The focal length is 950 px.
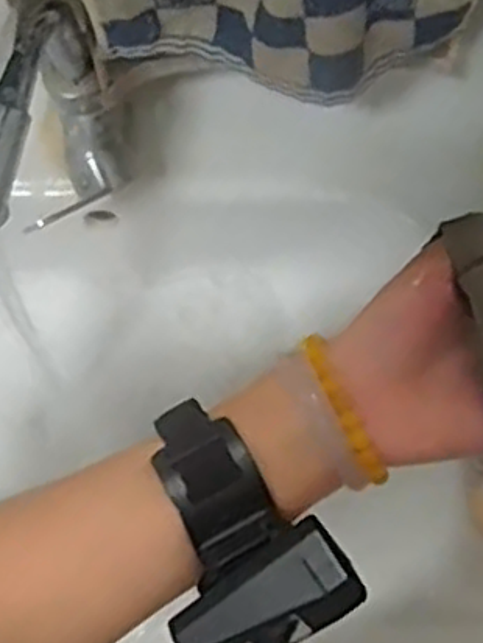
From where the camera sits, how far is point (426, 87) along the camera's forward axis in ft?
2.131

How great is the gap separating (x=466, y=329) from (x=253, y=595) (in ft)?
0.452

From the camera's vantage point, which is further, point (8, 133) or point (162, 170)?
point (162, 170)

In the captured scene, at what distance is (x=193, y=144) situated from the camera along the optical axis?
2.169 ft

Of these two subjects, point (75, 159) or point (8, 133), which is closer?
point (8, 133)

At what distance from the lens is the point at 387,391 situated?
0.401m

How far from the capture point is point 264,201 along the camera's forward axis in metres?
0.697

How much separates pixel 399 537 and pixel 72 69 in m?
0.360

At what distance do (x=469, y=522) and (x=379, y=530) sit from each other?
6.1cm

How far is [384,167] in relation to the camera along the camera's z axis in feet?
2.249

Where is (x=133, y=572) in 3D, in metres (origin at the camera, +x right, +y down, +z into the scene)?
(-0.042, 0.096, 0.376)

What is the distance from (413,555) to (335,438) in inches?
10.35

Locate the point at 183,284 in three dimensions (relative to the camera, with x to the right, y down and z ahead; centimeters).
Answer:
(-4.8, -3.1, 78.1)

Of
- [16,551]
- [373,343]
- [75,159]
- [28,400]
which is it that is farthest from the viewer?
[28,400]

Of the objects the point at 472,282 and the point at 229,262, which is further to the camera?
the point at 229,262

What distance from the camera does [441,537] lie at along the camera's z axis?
0.625 meters

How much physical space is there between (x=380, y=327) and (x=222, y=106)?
0.990 ft

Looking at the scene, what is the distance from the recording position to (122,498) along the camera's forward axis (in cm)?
37.6

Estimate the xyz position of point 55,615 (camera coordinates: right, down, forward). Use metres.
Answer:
(-0.070, 0.109, 0.367)

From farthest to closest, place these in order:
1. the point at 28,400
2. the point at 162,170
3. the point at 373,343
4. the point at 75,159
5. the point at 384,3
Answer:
the point at 28,400 → the point at 162,170 → the point at 75,159 → the point at 384,3 → the point at 373,343

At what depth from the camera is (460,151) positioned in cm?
67.7

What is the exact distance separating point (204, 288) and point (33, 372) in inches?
6.09

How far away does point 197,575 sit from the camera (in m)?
0.382
